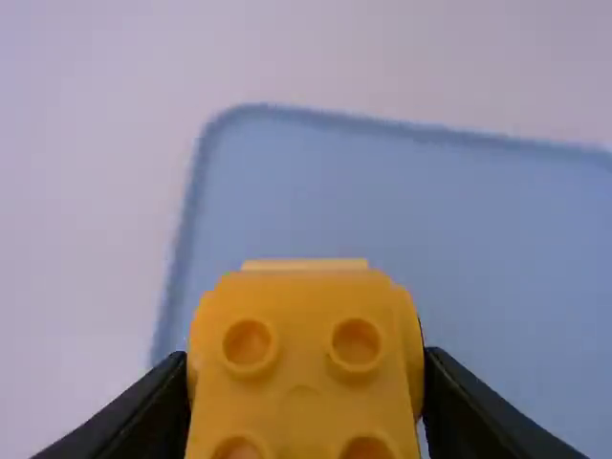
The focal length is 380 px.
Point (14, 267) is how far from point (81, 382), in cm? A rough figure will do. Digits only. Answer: 7
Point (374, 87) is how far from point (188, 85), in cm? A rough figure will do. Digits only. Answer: 12
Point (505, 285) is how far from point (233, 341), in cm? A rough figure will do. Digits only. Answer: 18
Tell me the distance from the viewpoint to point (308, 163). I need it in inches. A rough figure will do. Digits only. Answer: 9
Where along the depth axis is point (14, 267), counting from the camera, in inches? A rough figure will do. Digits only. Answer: 8
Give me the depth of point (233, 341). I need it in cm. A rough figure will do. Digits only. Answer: 7
